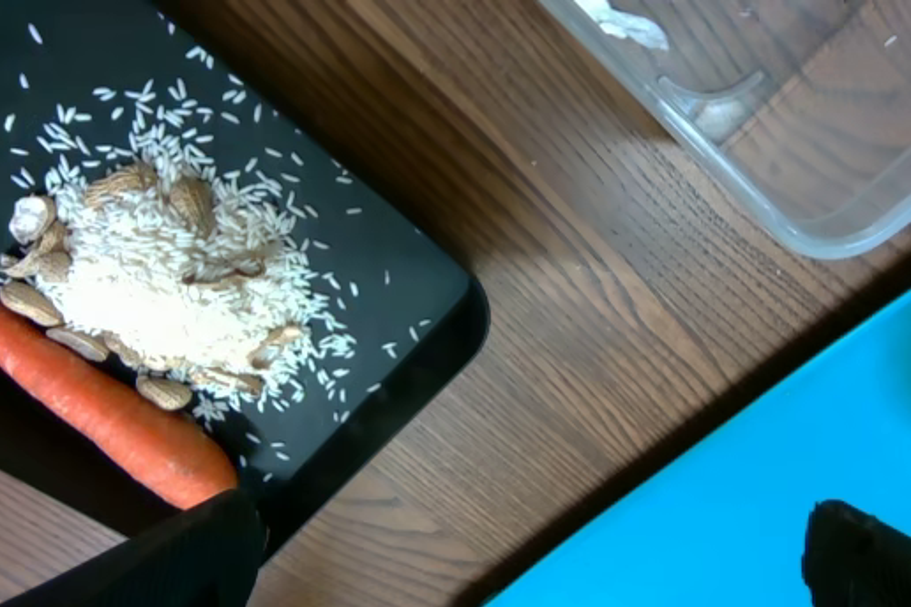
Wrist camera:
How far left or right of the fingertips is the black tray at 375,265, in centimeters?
Left: 6.5 cm
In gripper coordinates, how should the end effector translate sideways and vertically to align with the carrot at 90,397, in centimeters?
Left: 18.4 cm and down: 6.1 cm
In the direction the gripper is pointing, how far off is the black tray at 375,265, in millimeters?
150 mm
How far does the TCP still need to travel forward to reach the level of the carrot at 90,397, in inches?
4.9 in
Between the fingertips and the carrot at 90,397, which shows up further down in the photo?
The fingertips
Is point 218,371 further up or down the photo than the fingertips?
Up
